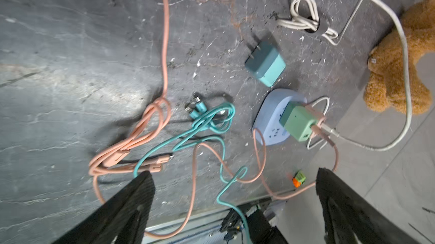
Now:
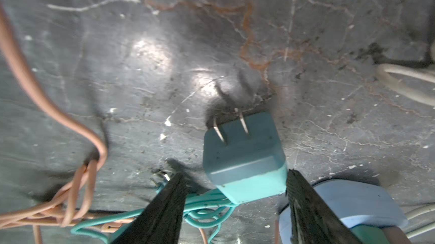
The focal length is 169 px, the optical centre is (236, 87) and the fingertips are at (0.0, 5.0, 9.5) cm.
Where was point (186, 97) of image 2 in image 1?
[208, 46]
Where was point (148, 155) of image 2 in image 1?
[185, 91]
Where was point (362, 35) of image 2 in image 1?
[269, 8]
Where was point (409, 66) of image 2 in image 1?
[286, 19]
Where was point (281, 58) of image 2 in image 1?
[244, 20]
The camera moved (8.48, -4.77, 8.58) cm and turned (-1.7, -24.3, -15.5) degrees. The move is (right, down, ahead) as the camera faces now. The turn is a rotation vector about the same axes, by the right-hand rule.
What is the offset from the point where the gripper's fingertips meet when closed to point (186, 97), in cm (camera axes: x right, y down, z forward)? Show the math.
Same point in image 1: (208, 46)
Lens distortion: small
With the camera's turn undone = (208, 46) rotated by (1.7, 24.3, 15.5) degrees = (294, 43)
Parallax in x = 294 - 186 = 108 px
Pixels from centre = 294 - 236 = 58 px
Depth = (focal length * move right - pixels from centre * move ahead) / parallax = (169 * 8.48 - 58 * 8.58) / 108 = (1433.12 - 497.64) / 108 = 935.48 / 108 = 8.7 cm
Right of the camera = (x - centre x) * depth / focal length = (186 - 236) * 8.7 / 169 = -2.6 cm
Down from the camera = (y - centre y) * depth / focal length = (97 - 87) * 8.7 / 169 = 0.5 cm
From the fingertips = (right, down, depth) - fingertips = (-2.6, 0.5, 8.7) - (0.0, 5.0, 9.5) = (-2.6, -4.5, -0.8) cm
Between the fingers? no
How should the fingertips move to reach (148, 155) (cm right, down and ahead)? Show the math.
Same point in image 1: (185, 91)
Lens distortion: small
With the camera's turn undone = (185, 91) rotated by (1.7, 24.3, 15.5) degrees = (259, 82)
Parallax in x = 259 - 148 = 111 px
Pixels from centre = 259 - 236 = 23 px
Depth = (focal length * move right - pixels from centre * move ahead) / parallax = (169 * 8.48 - 23 * 8.58) / 111 = (1433.12 - 197.34) / 111 = 1235.78 / 111 = 11.1 cm
Right of the camera ≈ -5.8 cm
Down from the camera ≈ 4.2 cm
From the fingertips = (right, down, depth) - fingertips = (-5.8, 4.2, 11.1) - (0.0, 5.0, 9.5) = (-5.8, -0.8, 1.6) cm
Between the fingers? no
